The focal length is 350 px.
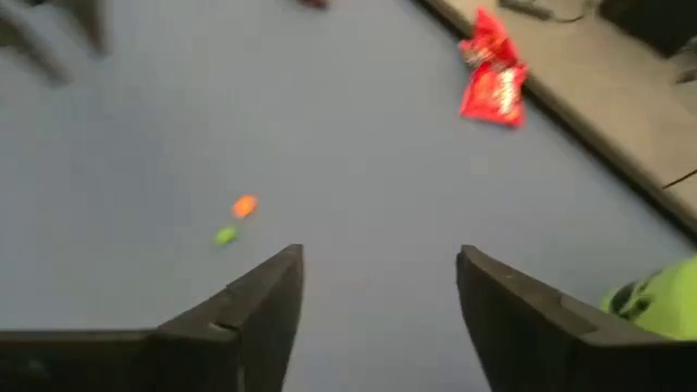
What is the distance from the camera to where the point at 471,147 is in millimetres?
390

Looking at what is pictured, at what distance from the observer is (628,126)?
162.2 cm

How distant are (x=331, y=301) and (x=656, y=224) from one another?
0.360m

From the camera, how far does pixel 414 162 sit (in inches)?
14.65

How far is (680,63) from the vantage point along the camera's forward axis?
1.871 metres

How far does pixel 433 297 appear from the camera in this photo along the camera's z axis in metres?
0.313

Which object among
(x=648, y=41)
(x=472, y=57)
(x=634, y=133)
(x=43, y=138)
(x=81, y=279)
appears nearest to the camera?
(x=81, y=279)

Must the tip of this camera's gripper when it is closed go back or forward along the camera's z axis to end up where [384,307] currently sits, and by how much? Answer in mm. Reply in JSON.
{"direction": "forward", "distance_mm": 194}

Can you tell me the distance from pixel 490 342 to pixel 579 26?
238.4cm

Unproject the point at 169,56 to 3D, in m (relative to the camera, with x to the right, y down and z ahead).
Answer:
(-0.204, -0.158, 0.391)

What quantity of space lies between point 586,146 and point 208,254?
428 millimetres

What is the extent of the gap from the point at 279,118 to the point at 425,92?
175mm

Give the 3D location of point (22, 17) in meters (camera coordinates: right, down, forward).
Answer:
(-0.364, -0.199, 0.388)

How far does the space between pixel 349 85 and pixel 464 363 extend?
1.007 ft

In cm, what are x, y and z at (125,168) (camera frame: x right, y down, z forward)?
(-21.2, -2.7, 32.8)

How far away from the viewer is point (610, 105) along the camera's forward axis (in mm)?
1669

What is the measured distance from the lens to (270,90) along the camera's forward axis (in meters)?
0.389

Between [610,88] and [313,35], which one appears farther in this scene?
[610,88]

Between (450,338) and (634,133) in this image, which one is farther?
(634,133)

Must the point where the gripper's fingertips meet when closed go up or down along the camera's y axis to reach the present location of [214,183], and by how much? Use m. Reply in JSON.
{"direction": "up", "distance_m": 0.032}

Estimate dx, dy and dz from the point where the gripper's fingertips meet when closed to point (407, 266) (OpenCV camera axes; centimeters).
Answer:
(4.1, 4.5, 21.3)

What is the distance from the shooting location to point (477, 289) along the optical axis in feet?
0.298

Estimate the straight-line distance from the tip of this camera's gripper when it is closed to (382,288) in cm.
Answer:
21.2

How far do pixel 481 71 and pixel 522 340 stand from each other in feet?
1.337

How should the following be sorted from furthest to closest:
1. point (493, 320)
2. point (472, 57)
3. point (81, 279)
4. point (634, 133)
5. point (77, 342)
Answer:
1. point (634, 133)
2. point (472, 57)
3. point (81, 279)
4. point (493, 320)
5. point (77, 342)

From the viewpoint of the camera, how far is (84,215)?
0.304 metres

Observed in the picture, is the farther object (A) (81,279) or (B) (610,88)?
(B) (610,88)
